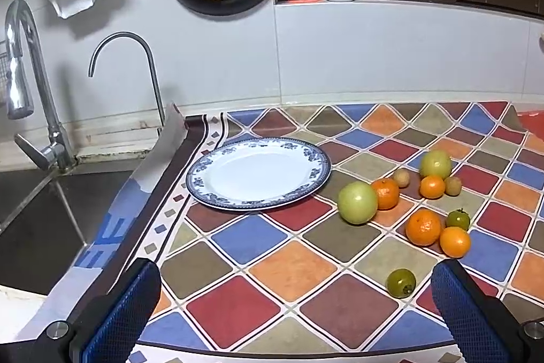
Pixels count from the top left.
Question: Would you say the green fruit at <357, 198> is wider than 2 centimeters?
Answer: yes

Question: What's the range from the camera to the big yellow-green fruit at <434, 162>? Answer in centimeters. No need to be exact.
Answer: about 43 centimeters

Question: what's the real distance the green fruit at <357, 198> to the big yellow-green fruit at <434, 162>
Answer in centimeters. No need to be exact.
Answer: about 15 centimeters

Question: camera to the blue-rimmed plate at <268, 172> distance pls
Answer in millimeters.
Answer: about 506 millimeters

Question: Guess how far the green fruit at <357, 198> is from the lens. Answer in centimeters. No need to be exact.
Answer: about 37 centimeters

